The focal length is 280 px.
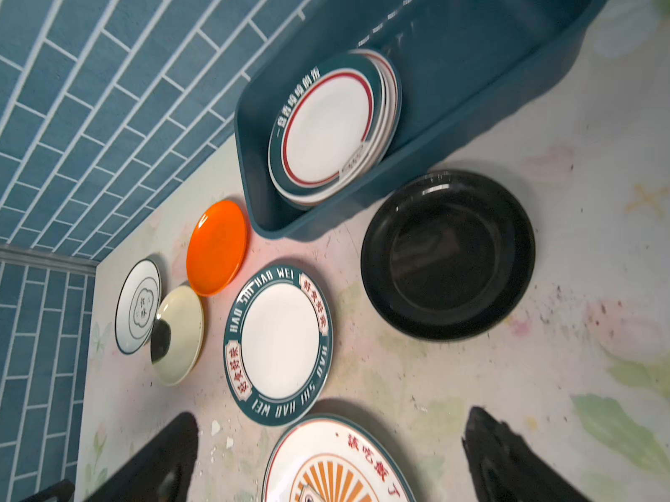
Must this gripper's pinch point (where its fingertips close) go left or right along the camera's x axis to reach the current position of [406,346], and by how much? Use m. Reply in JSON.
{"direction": "right", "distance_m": 0.074}

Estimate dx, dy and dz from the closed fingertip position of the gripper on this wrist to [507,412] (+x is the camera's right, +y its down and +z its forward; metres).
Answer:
(0.141, 0.066, 0.131)

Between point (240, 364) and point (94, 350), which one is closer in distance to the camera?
point (240, 364)

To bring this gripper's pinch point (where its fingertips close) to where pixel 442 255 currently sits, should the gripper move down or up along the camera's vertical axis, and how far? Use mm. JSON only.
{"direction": "up", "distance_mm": 49}

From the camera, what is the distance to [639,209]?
0.21 metres

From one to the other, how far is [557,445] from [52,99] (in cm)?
73.8

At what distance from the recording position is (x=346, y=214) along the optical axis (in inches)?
12.81

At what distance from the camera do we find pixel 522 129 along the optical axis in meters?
0.27

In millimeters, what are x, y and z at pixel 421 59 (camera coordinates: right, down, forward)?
(100, -209, 341)

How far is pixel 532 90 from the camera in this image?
0.808 feet

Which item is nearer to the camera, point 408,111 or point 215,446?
point 408,111

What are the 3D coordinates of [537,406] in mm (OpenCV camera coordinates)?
(153, 111, 215)

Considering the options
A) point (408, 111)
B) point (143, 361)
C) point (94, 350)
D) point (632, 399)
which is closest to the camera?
point (632, 399)

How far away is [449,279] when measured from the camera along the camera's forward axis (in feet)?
0.86

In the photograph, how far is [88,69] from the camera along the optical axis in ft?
1.37

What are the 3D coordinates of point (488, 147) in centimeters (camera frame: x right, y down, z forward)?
(14.7, -9.3, 28.0)

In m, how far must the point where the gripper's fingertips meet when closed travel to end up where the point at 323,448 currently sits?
0.24

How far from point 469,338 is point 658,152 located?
7.28 inches

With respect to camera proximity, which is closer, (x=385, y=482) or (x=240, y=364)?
(x=385, y=482)

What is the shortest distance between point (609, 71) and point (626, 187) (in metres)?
0.10

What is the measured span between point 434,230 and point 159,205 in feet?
2.21

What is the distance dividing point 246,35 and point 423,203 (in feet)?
1.24

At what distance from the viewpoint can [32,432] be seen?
585 millimetres

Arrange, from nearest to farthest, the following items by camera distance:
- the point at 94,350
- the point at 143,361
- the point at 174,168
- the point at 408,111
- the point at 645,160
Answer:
1. the point at 645,160
2. the point at 408,111
3. the point at 143,361
4. the point at 174,168
5. the point at 94,350

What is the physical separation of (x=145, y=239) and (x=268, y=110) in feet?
1.46

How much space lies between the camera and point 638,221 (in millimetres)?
212

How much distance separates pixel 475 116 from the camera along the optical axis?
23.8cm
